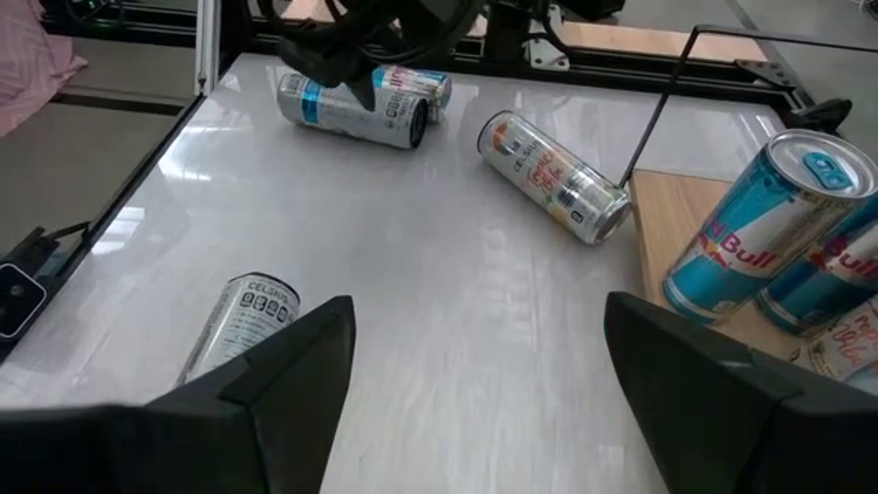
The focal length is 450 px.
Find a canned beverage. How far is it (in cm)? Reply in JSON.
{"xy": [580, 198], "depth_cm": 38.8}
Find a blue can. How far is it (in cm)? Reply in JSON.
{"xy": [827, 281], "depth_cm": 27.2}
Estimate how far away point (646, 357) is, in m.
0.088
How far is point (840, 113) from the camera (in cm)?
52.8
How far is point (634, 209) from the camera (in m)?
0.396
